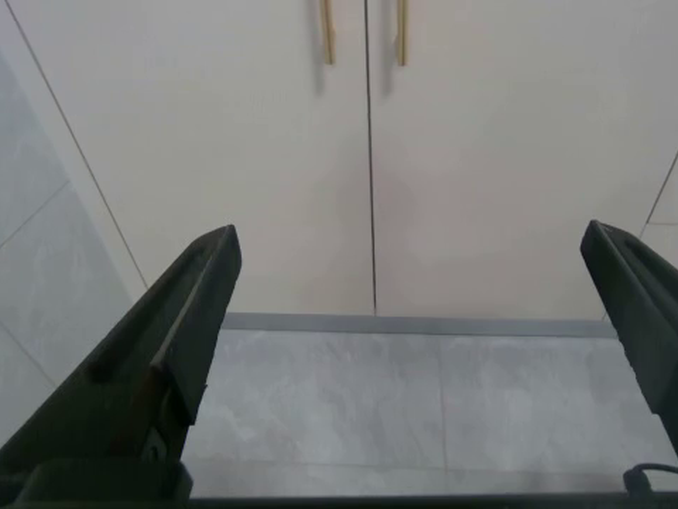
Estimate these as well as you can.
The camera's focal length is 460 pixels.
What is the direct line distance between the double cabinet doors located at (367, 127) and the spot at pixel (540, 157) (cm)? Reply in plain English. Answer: Straight-line distance, the double cabinet doors located at (367, 127) to the spot at pixel (540, 157): 22.4 centimetres.
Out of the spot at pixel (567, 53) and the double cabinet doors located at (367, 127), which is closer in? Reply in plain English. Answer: The nearer to the camera, of the spot at pixel (567, 53) and the double cabinet doors located at (367, 127), is the spot at pixel (567, 53).
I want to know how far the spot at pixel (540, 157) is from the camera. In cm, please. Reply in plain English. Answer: From the lens, the spot at pixel (540, 157) is about 56.7 centimetres away.
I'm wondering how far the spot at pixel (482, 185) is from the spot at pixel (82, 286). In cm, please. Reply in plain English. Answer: The direct distance between the spot at pixel (82, 286) and the spot at pixel (482, 185) works out to 58.3 centimetres.
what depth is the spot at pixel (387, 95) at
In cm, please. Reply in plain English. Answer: The picture puts the spot at pixel (387, 95) at a depth of 53.1 centimetres.
